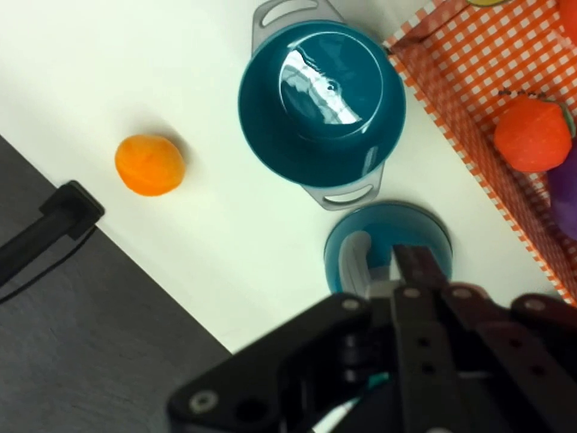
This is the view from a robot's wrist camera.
<question>From this vantage point, how far off is the orange toy @ (149, 165), in millimeters? Return JSON.</question>
<answer>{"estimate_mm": 384}</answer>
<question>What's the depth to the teal kettle @ (389, 225), in millimeters? Return JSON.</question>
<answer>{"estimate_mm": 378}</answer>
<question>Which is farther out, the pot @ (268, 141) or the spot at (130, 82)? Return JSON.</question>
<answer>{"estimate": "spot at (130, 82)"}</answer>
<question>Does the spot at (253, 349) lie farther from the camera than the spot at (53, 214)? Return JSON.</question>
<answer>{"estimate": false}</answer>
<question>please estimate depth for the spot at (333, 162)
Give it in millimeters. Return JSON.</question>
<answer>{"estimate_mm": 354}</answer>
<question>At what distance from the camera does the spot at (193, 48) appear, in millimeters? Return JSON.</question>
<answer>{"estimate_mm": 368}</answer>
